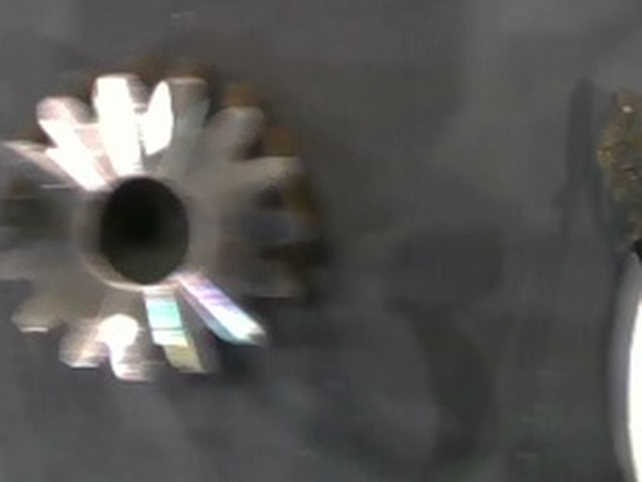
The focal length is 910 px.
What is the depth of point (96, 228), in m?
0.121
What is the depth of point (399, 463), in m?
0.150
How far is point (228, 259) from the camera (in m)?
0.121
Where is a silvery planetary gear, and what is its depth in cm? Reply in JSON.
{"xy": [147, 219], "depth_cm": 12.4}
